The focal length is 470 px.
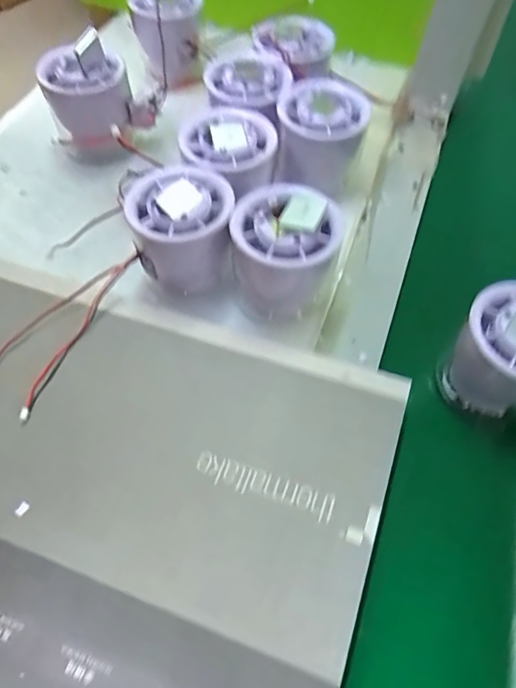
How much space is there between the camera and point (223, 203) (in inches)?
10.04

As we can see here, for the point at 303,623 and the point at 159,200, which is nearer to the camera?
the point at 303,623

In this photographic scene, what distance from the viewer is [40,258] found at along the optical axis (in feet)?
0.993

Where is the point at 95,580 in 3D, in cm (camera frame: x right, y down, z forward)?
(-6.9, 10.1, 19.6)

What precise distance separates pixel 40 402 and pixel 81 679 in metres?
0.126

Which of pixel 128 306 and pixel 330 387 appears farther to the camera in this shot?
pixel 128 306

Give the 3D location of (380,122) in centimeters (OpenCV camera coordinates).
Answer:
(9.5, -17.2, 38.0)

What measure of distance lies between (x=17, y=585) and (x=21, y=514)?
0.030 metres

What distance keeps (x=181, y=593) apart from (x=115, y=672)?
3.6 centimetres

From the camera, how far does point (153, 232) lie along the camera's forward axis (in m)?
0.243

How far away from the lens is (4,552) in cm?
20.3

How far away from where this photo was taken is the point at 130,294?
0.912ft

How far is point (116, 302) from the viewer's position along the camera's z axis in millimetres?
273

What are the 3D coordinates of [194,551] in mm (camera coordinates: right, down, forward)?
(-28, 91, 202)

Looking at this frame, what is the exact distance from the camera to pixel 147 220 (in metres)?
0.251

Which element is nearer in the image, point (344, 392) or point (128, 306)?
point (344, 392)

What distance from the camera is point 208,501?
21.3cm

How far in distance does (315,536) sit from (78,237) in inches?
9.06

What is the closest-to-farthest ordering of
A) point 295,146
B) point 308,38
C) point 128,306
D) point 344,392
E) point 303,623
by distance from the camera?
1. point 303,623
2. point 344,392
3. point 128,306
4. point 295,146
5. point 308,38

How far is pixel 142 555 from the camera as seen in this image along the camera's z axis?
0.202 m

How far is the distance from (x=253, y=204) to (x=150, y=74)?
0.794ft

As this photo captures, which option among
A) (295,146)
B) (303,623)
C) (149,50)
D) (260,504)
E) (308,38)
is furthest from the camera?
(149,50)

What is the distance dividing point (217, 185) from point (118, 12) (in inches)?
12.92
